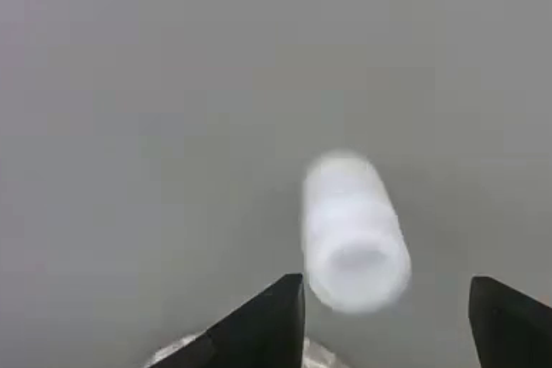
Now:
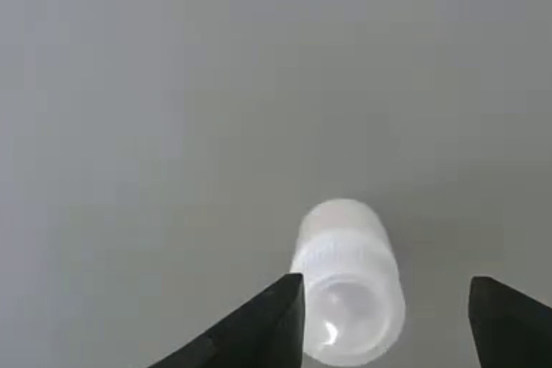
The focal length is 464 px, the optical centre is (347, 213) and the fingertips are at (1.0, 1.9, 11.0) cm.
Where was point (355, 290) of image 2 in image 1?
[362, 252]
